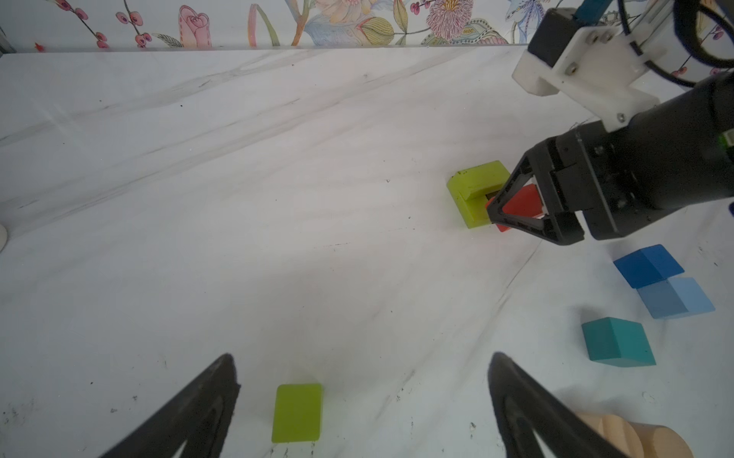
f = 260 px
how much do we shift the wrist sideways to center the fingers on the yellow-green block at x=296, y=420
left: 1.7 inches
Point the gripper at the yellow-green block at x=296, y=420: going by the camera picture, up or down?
down
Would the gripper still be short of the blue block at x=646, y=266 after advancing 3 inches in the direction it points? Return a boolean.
true
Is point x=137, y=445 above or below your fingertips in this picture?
below
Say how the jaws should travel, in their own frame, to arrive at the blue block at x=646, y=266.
right: 11.2 inches, then down: 2.5 inches, then forward: 5.7 inches
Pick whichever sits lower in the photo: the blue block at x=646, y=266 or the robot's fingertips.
the robot's fingertips
